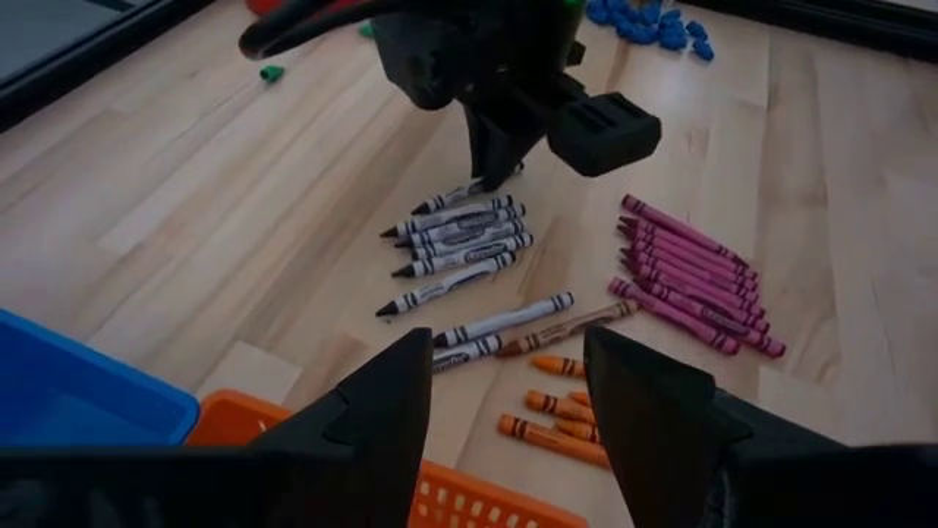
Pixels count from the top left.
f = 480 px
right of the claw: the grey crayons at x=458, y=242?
No.

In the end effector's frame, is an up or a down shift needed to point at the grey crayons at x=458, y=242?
Down.

